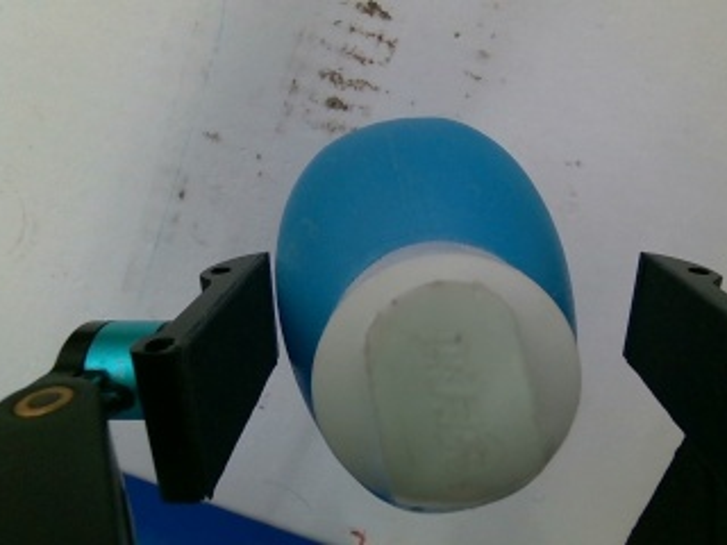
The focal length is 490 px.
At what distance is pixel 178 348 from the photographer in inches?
2.83

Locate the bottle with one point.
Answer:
[416,228]

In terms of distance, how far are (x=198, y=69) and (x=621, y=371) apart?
0.261m

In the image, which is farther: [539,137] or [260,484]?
[260,484]

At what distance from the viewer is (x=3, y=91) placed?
24.4 cm

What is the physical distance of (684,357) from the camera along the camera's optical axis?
0.083 m

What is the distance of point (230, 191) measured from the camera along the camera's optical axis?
24.6cm

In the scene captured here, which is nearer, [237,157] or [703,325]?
[703,325]

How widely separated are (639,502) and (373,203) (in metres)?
0.292

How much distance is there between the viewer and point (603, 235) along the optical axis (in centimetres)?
23.9

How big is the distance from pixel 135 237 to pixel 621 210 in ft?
0.794

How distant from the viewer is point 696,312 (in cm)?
7.9

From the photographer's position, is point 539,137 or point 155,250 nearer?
point 539,137

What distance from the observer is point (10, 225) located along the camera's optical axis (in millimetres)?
256

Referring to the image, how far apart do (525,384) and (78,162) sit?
0.847 ft

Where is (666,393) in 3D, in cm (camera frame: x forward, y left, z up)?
(8.8, -5.8, -2.3)

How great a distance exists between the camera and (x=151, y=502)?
10.40 inches

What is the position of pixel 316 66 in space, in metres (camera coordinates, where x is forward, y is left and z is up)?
(0.233, 0.021, 0.096)
